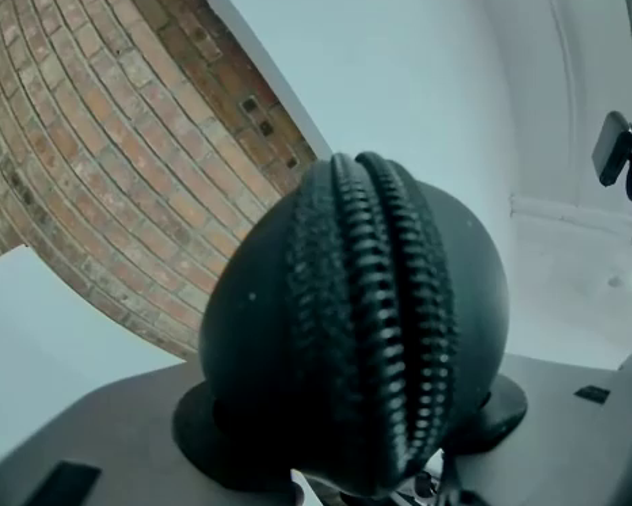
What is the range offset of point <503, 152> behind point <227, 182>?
46.9 cm.

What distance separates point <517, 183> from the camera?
129.8 cm.

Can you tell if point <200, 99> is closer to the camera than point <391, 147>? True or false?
True.

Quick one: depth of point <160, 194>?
43.6 cm.

